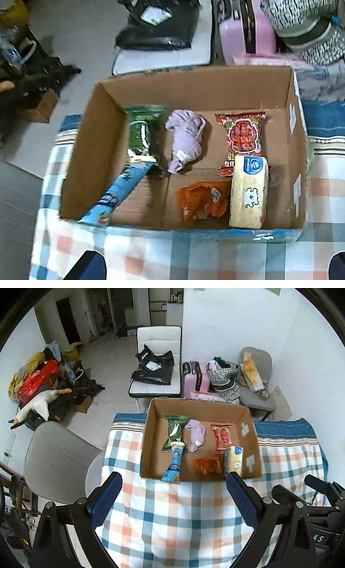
What is the distance between the camera and the red packet at [241, 136]?
Answer:
About 43.3 cm.
How far away from the viewer does the orange packet at [200, 200] sit?
Answer:
The orange packet at [200, 200] sits about 39.4 cm away.
Give me the direct distance from the black bag at [160, 20] to the pink suitcase at [241, 23].
Answer:
The distance is about 35.0 cm.
the black bag at [160, 20] further than 200 cm from cam
Answer:
no
Compute the norm of the vector from the lilac cloth at [187, 136] to the blue tube at [115, 192].
Answer:
About 15.3 cm, straight-line.
For the green packet at [140, 131] and the blue tube at [115, 192], which is farther from the camera?
Answer:
The green packet is the more distant one.
How far is the open cardboard box at [94, 121] from where the picture was taken?
Answer:
I'd estimate 47.4 cm.
